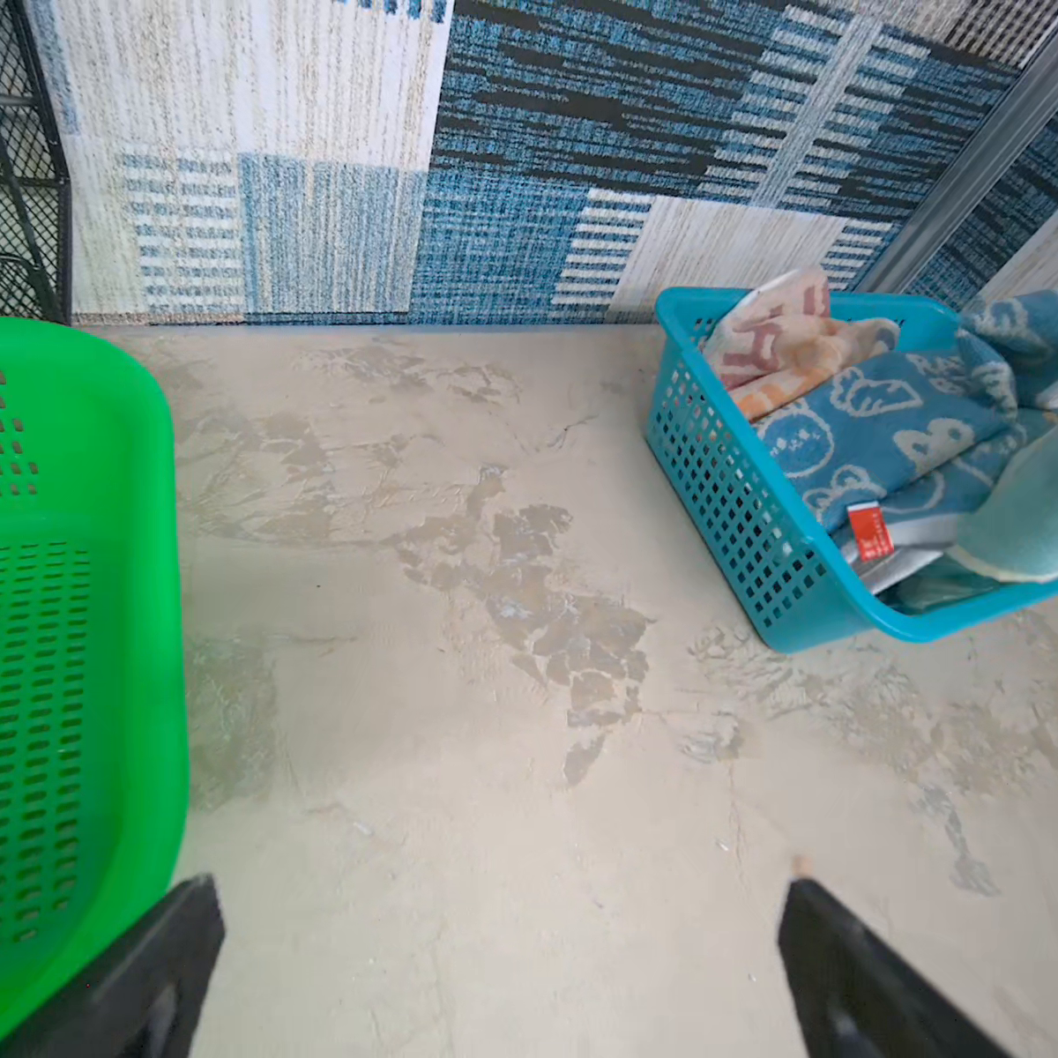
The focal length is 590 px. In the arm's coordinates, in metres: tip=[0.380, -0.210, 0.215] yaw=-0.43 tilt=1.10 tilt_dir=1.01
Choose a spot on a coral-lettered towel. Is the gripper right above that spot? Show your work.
Coral-lettered towel: pixel (778, 337)
Spot straight below the gripper: (375, 922)
Offset right in the image ≈ 0.246 m
Offset up in the image ≈ 0.334 m
Image right, in the arm's axes = (cos(yaw), sin(yaw)) = (cos(-0.43), sin(-0.43)) = (0.909, -0.417)
Image up, in the arm's axes = (-sin(yaw), cos(yaw)) = (0.417, 0.909)
Move = offset right × image right + offset up × image up = 0.246 × (0.909, -0.417) + 0.334 × (0.417, 0.909) = (0.363, 0.201) m
New position = tip + move = (0.380, -0.210) + (0.363, 0.201) = (0.743, -0.009) m
Distance to move = √(0.363² + 0.201²) = 0.415 m
Lined up (within 0.02 m)? 0.415 ≥ 0.02, so no
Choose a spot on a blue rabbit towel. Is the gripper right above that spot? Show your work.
Blue rabbit towel: pixel (897, 438)
Spot straight below the gripper: (375, 922)
Offset right in the image ≈ 0.286 m
Offset up in the image ≈ 0.235 m
Image right, in the arm's axes = (cos(yaw), sin(yaw)) = (cos(-0.43), sin(-0.43)) = (0.909, -0.417)
Image up, in the arm's axes = (-sin(yaw), cos(yaw)) = (0.417, 0.909)
Move = offset right × image right + offset up × image up = 0.286 × (0.909, -0.417) + 0.235 × (0.417, 0.909) = (0.358, 0.094) m
New position = tip + move = (0.380, -0.210) + (0.358, 0.094) = (0.738, -0.116) m
Distance to move = √(0.358² + 0.094²) = 0.370 m
Lined up (within 0.02 m)? 0.370 ≥ 0.02, so no
